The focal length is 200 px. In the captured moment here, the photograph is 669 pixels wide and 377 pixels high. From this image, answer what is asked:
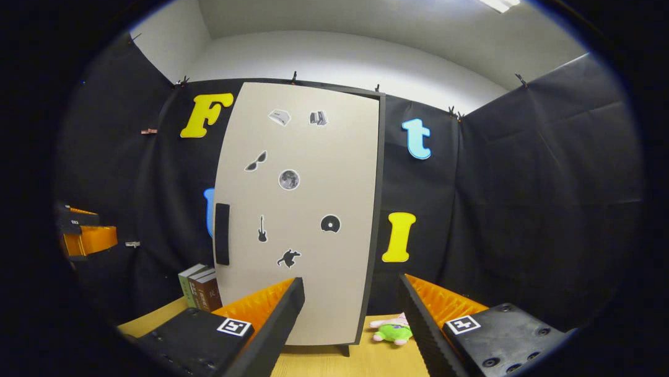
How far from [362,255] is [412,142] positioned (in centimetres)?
107.0

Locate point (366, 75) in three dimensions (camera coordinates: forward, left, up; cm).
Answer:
(138.7, -24.7, 105.3)

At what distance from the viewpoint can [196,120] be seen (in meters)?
0.860

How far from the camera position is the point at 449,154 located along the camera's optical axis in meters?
1.097

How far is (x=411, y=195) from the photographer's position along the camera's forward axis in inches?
48.42

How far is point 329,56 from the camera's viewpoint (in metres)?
1.288

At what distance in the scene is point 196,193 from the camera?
84.9 centimetres

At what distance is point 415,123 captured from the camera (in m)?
1.274

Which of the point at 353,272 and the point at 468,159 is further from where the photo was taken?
the point at 468,159

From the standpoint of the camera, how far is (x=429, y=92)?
5.071 feet

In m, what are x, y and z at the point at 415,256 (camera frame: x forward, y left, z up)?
(1.195, -0.540, -0.522)

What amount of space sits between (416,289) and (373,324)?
782mm

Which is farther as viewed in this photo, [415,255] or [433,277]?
[415,255]

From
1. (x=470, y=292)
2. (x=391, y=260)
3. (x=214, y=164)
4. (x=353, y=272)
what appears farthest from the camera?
(x=391, y=260)

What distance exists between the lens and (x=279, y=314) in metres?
0.093

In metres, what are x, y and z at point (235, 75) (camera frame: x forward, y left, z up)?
(1.024, 0.685, 0.857)

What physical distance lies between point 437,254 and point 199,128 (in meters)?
1.589

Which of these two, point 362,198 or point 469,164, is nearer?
point 362,198

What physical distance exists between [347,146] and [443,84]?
1952mm

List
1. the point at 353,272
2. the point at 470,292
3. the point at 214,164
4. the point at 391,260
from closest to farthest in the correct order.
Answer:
the point at 353,272 → the point at 470,292 → the point at 214,164 → the point at 391,260

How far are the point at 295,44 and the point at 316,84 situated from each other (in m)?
0.544

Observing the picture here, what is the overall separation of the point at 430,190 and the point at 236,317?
1338 mm

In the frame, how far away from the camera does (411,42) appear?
5.224 feet
